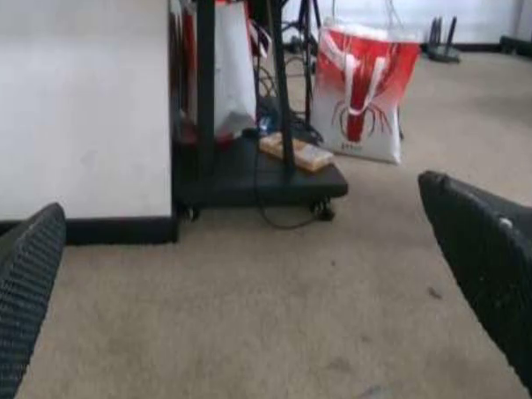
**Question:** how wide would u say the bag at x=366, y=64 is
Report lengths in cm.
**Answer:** It measures about 25 cm.

